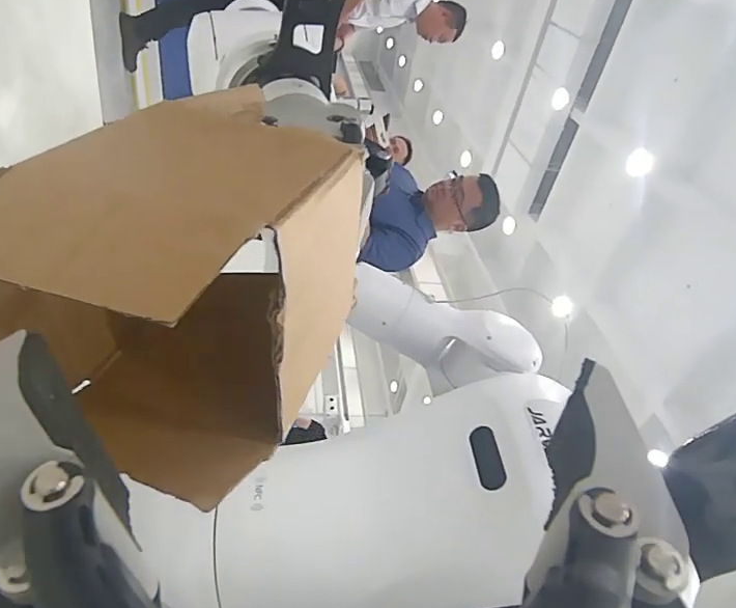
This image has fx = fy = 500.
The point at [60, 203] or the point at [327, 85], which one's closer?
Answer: point at [60, 203]
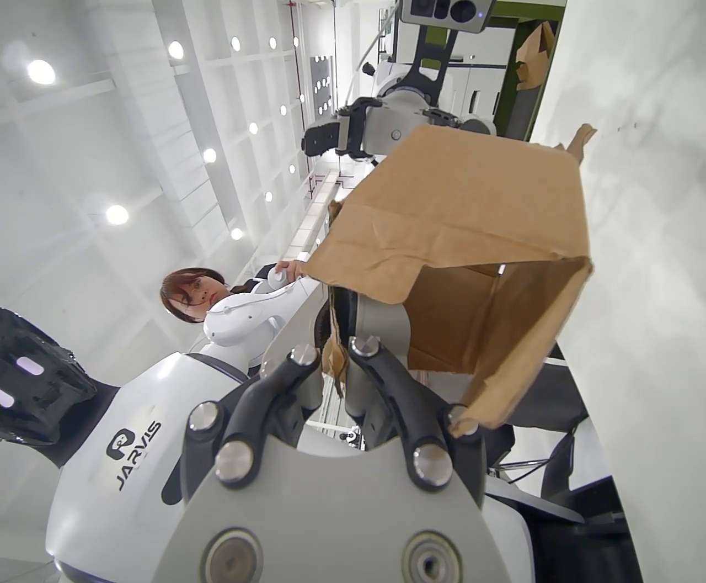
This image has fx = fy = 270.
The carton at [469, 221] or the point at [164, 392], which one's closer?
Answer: carton at [469, 221]
